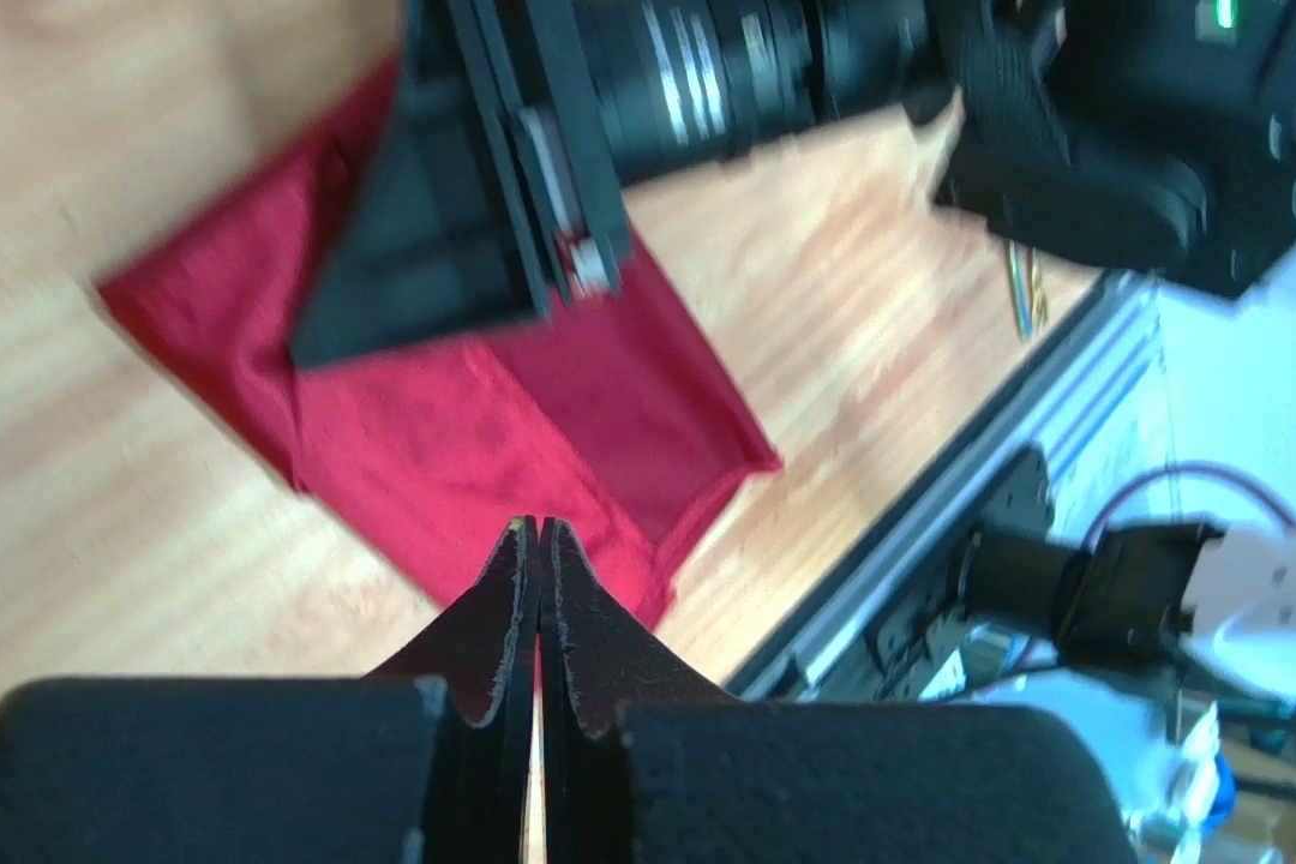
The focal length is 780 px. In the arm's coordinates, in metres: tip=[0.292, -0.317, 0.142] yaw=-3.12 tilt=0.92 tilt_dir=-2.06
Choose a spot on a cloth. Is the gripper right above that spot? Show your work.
Cloth: at (577, 421)
Where the gripper would land: (328, 458)
Offset right in the picture ≈ 0.103 m
Offset up in the picture ≈ 0.009 m
Picture right, in the arm's axes = (cos(yaw), sin(yaw)) = (cos(-3.12), sin(-3.12)) = (-1.000, -0.022)
Picture up, in the arm's axes = (-sin(yaw), cos(yaw)) = (0.022, -1.000)
Move = offset right × picture right + offset up × picture up = 0.103 × (-1.000, -0.022) + 0.009 × (0.022, -1.000) = (-0.103, -0.011) m
New position = tip + move = (0.292, -0.317) + (-0.103, -0.011) = (0.189, -0.328) m
Length of the move = √((-0.103)² + (-0.011)²) = 0.104 m
Lined up (within 0.02 m)? 0.104 ≥ 0.02, so no
